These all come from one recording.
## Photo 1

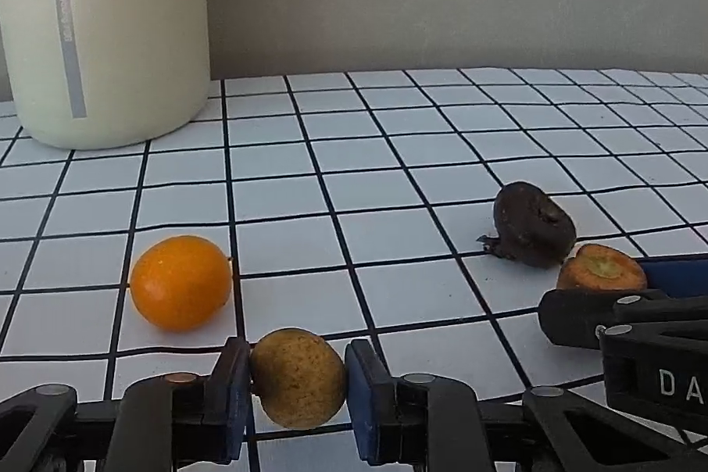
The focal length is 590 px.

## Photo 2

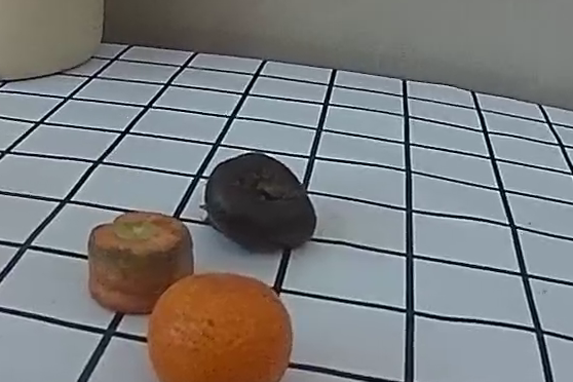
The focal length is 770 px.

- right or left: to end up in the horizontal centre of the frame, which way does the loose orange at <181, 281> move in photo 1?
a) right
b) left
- a)
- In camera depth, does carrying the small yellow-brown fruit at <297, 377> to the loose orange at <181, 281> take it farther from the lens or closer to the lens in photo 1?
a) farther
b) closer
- a)
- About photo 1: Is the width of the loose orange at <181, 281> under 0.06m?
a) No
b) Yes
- b)
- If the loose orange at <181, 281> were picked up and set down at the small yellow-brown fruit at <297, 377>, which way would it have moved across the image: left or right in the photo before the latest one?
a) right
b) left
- a)
